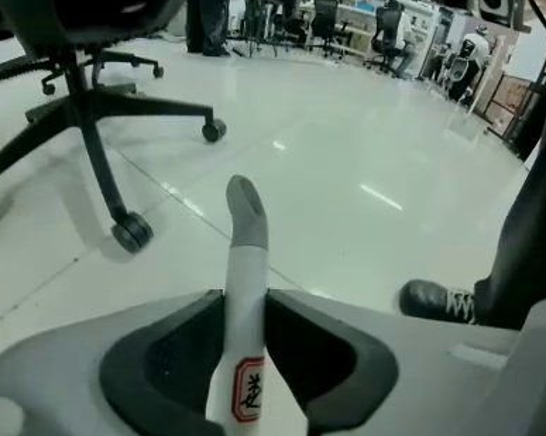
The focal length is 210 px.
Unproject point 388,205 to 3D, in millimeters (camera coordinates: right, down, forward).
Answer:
(317, -29, 563)

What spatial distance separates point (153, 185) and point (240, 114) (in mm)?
474

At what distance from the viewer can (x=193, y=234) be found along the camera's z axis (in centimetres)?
37.2

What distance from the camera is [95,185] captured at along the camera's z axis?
379 mm

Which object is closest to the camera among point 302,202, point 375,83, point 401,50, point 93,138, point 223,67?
point 93,138

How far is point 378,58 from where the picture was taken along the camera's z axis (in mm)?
2877

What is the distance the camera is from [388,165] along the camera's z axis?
714 mm

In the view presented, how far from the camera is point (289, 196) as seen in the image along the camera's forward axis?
0.497 meters

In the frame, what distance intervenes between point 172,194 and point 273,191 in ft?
0.745

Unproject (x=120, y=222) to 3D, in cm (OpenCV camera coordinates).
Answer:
(-23.8, 1.3, 28.6)

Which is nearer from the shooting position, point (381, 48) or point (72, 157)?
point (72, 157)

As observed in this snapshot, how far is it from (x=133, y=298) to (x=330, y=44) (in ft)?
13.585

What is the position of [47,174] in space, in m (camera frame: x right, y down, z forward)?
(-0.569, -0.094, 0.355)

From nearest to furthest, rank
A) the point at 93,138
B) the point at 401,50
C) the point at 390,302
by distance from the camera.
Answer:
the point at 93,138, the point at 390,302, the point at 401,50

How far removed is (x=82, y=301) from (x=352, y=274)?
46.2cm

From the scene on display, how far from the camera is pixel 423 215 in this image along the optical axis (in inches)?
22.61

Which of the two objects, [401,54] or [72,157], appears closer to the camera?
[72,157]

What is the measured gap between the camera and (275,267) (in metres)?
0.374

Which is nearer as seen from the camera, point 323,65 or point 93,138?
point 93,138

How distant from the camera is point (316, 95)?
1108mm

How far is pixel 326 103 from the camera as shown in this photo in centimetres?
103.2

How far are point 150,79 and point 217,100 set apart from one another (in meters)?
0.510

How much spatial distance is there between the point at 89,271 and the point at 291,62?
2222 millimetres
